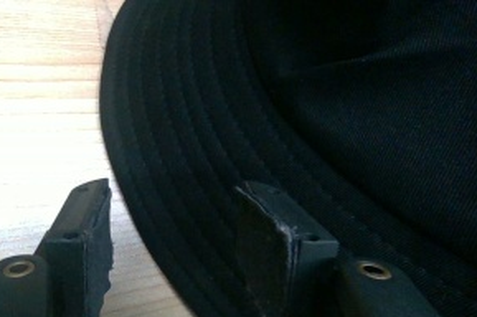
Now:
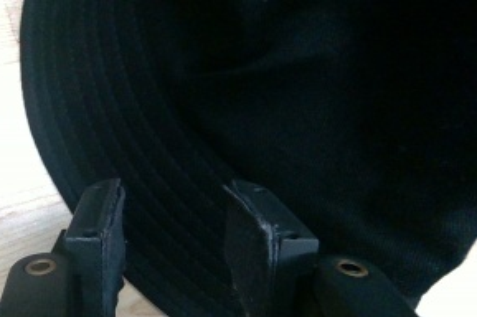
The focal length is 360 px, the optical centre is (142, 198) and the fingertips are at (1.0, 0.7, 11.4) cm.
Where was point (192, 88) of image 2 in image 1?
[297, 86]
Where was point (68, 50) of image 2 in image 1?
[156, 56]
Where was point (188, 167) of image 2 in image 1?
[281, 171]
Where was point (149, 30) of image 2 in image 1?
[249, 38]
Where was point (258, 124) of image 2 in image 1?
[376, 125]
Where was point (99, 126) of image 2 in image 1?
[180, 124]
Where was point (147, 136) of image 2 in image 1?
[234, 137]
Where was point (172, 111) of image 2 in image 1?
[267, 113]
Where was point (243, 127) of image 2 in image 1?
[357, 128]
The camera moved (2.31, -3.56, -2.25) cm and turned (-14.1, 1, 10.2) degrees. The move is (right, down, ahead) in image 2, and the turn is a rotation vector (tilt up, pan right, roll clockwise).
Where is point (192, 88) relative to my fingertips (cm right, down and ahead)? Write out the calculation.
Match in image 1: (297, 86)
Lens distortion: small
Without the rotation = (297, 86) rotated by (14.1, -1, -10.2) degrees = (276, -50)
Shift in y = -50 - 88 = -138 px
Pixels from centre = -50 - 198 = -248 px
Depth = (focal length * move down - pixels from centre * move ahead) / shift = (360 * (-3.56) - (-248) * (-2.25)) / (-138) = (-1281.6 - 558) / (-138) = -1839.6 / (-138) = 13.3 cm
Right of the camera = (x - centre x) * depth / focal length = (192 - 142) * 13.3 / 360 = 1.8 cm
Down from the camera = (y - centre y) * depth / focal length = (88 - 198) * 13.3 / 360 = -4.1 cm
From the fingertips = (right, down, depth) - fingertips = (1.8, -4.1, 13.3) - (1.0, 0.7, 11.4) = (0.8, -4.8, 1.9) cm
Between the fingers? no
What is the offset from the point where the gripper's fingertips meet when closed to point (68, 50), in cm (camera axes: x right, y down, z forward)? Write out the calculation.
Match in image 1: (156, 56)
Lens distortion: small
Without the rotation = (156, 56) rotated by (14.1, -1, -10.2) degrees = (114, -59)
Shift in y = -59 - 50 = -109 px
Pixels from centre = -59 - 198 = -257 px
Depth = (focal length * move down - pixels from centre * move ahead) / shift = (360 * (-3.56) - (-257) * (-2.25)) / (-109) = (-1281.6 - 578.25) / (-109) = -1859.85 / (-109) = 17.1 cm
Right of the camera = (x - centre x) * depth / focal length = (68 - 142) * 17.1 / 360 = -3.5 cm
Down from the camera = (y - centre y) * depth / focal length = (50 - 198) * 17.1 / 360 = -7.0 cm
From the fingertips = (right, down, depth) - fingertips = (-3.5, -7.0, 17.1) - (1.0, 0.7, 11.4) = (-4.5, -7.7, 5.7) cm
Between the fingers? no
